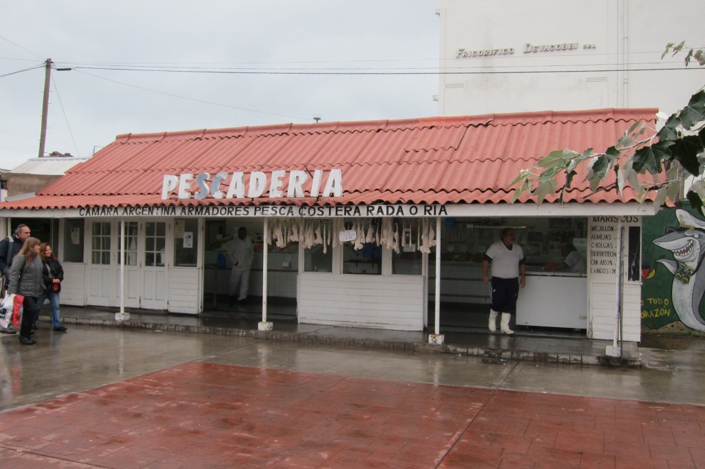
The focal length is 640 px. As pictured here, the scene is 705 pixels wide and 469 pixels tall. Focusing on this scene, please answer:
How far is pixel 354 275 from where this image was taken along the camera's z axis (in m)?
12.3

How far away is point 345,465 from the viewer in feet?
17.9

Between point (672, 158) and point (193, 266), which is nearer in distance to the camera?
point (672, 158)

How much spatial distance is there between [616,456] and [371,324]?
6.82m

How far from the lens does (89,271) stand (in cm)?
1492

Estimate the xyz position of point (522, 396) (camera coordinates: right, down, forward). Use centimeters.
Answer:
(204, 195, 766)

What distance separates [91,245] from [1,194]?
2.90 meters

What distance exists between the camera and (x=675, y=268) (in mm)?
12719

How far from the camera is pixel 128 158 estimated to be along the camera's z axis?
622 inches

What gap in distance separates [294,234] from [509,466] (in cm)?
764

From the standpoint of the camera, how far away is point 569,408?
282 inches

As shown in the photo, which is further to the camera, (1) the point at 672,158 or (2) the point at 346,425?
(2) the point at 346,425

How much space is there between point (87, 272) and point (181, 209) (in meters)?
4.37

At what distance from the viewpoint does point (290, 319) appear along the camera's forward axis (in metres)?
13.1

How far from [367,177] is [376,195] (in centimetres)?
106

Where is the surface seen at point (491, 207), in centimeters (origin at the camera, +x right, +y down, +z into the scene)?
(215, -41, 981)

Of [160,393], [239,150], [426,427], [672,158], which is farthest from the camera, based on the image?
[239,150]

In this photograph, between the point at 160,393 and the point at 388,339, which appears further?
the point at 388,339

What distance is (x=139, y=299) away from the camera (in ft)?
47.5

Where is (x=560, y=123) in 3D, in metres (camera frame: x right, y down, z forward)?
(4.07, -2.17, 12.45)

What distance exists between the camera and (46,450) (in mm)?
5742

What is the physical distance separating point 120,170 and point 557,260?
33.2 feet

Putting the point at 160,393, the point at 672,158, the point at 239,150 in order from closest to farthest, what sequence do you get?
the point at 672,158 → the point at 160,393 → the point at 239,150
